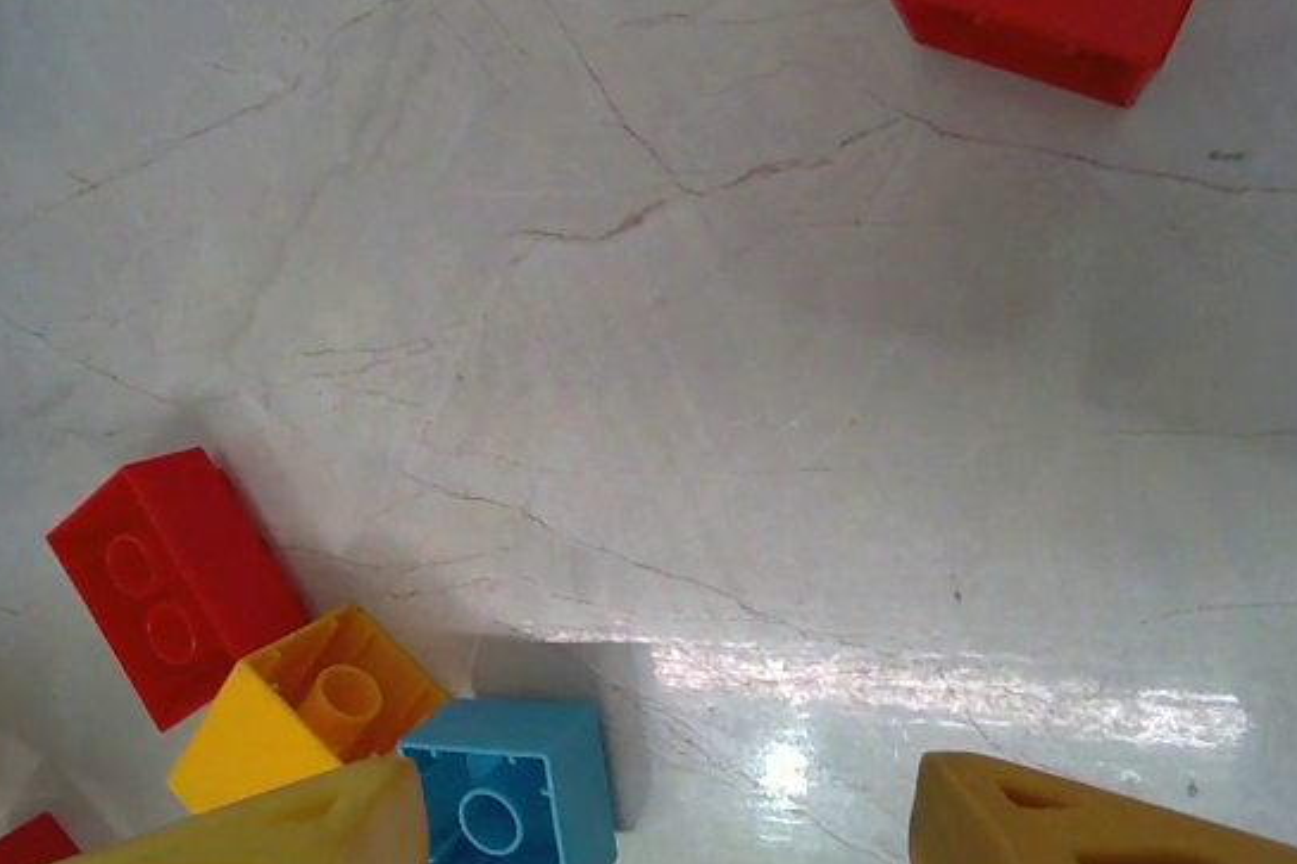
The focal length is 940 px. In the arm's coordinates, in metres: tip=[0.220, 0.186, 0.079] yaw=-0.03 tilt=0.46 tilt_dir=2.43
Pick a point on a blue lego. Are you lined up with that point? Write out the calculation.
Blue lego: at (515, 774)
Where the gripper would land: (814, 596)
Offset right in the picture ~ -0.050 m
Offset up in the picture ~ -0.035 m
Picture right, in the arm's axes = (cos(yaw), sin(yaw)) = (cos(-0.03), sin(-0.03)) = (1.000, -0.030)
Picture up, in the arm's axes = (-sin(yaw), cos(yaw)) = (0.030, 1.000)
Move = offset right * picture right + offset up * picture up = -0.050 * (1.000, -0.030) + (-0.035) * (0.030, 1.000) = (-0.051, -0.034) m
Goal = tip + move = (0.220, 0.186) + (-0.051, -0.034) = (0.169, 0.152) m
Length of the move = sqrt((-0.051)**2 + (-0.034)**2) = 0.061 m
Lined up (within 0.02 m)? 0.061 >= 0.02, so no
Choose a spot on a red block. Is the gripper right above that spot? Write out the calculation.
Red block: at (177, 577)
Where the gripper would land: (814, 596)
Offset right in the picture ~ -0.125 m
Offset up in the picture ~ -0.005 m (as if seen from straight overhead; perspective puts the point's pixel above the landing spot)
Picture right, in the arm's axes = (cos(yaw), sin(yaw)) = (cos(-0.03), sin(-0.03)) = (1.000, -0.030)
Picture up, in the arm's axes = (-sin(yaw), cos(yaw)) = (0.030, 1.000)
Move = offset right * picture right + offset up * picture up = -0.125 * (1.000, -0.030) + (-0.005) * (0.030, 1.000) = (-0.125, -0.001) m
Goal = tip + move = (0.220, 0.186) + (-0.125, -0.001) = (0.095, 0.185) m
Length of the move = sqrt((-0.125)**2 + (-0.001)**2) = 0.125 m
Lined up (within 0.02 m)? 0.125 >= 0.02, so no
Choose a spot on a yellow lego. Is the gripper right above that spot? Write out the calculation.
Yellow lego: at (331, 696)
Where the gripper would land: (814, 596)
Offset right in the picture ~ -0.088 m
Offset up in the picture ~ -0.025 m
Picture right, in the arm's axes = (cos(yaw), sin(yaw)) = (cos(-0.03), sin(-0.03)) = (1.000, -0.030)
Picture up, in the arm's axes = (-sin(yaw), cos(yaw)) = (0.030, 1.000)
Move = offset right * picture right + offset up * picture up = -0.088 * (1.000, -0.030) + (-0.025) * (0.030, 1.000) = (-0.089, -0.022) m
Goal = tip + move = (0.220, 0.186) + (-0.089, -0.022) = (0.131, 0.164) m
Length of the move = sqrt((-0.089)**2 + (-0.022)**2) = 0.092 m
Lined up (within 0.02 m)? 0.092 >= 0.02, so no
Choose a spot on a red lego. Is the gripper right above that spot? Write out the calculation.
Red lego: at (39, 843)
Where the gripper would land: (814, 596)
Offset right in the picture ~ -0.203 m
Offset up in the picture ~ -0.090 m
Picture right, in the arm's axes = (cos(yaw), sin(yaw)) = (cos(-0.03), sin(-0.03)) = (1.000, -0.030)
Picture up, in the arm's axes = (-sin(yaw), cos(yaw)) = (0.030, 1.000)
Move = offset right * picture right + offset up * picture up = -0.203 * (1.000, -0.030) + (-0.090) * (0.030, 1.000) = (-0.206, -0.084) m
Goal = tip + move = (0.220, 0.186) + (-0.206, -0.084) = (0.014, 0.102) m
Length of the move = sqrt((-0.206)**2 + (-0.084)**2) = 0.222 m
Lined up (within 0.02 m)? 0.222 >= 0.02, so no
